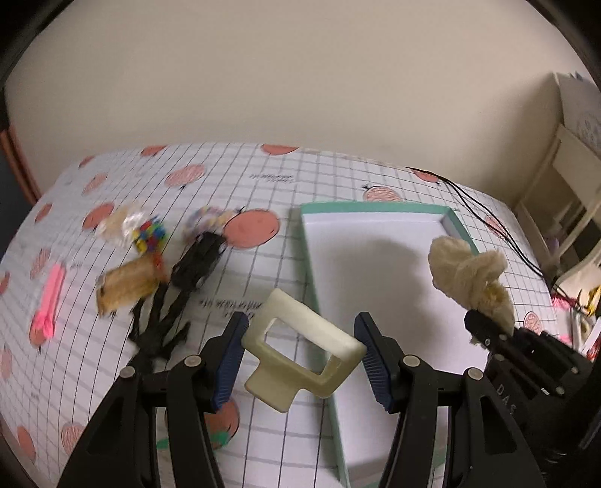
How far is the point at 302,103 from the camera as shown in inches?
14.69

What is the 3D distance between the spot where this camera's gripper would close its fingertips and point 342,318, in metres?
0.10

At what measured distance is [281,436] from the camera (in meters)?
0.15

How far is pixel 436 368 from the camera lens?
0.603 ft

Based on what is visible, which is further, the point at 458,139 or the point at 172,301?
the point at 458,139

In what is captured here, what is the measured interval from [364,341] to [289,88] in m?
0.45

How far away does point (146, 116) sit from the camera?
1.267ft

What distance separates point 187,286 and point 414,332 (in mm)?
229

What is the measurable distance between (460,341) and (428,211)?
0.19m

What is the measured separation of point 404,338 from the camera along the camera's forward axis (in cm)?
20.4

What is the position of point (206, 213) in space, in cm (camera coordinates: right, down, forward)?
(-12.6, -6.1, 28.9)

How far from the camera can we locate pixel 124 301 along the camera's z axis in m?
0.19

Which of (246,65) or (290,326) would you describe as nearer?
(290,326)

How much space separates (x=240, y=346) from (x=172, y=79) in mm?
548

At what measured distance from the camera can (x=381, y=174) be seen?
0.37 m

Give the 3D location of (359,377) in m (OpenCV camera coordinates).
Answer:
(0.053, 0.106, 0.181)

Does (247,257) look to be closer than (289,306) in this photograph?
No

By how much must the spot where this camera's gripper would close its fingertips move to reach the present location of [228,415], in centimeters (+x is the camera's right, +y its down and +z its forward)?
(-6.0, 9.8, 2.5)

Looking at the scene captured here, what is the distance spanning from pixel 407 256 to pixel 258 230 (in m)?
0.19

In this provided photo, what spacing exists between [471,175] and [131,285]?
67.1cm

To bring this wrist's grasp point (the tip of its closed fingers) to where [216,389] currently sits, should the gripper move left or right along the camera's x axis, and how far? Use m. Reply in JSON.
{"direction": "left", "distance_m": 0.027}

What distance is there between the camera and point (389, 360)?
75mm

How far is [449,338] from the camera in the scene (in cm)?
20.2

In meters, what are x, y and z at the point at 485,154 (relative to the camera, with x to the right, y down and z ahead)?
(0.430, -0.242, 0.364)

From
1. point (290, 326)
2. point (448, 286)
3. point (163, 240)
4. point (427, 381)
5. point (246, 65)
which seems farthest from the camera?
point (246, 65)

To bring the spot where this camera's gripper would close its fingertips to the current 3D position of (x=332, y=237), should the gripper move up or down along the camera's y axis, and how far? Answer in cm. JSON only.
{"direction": "up", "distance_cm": 6.0}

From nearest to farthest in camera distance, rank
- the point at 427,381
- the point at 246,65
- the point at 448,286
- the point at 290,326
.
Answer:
the point at 427,381 → the point at 290,326 → the point at 448,286 → the point at 246,65
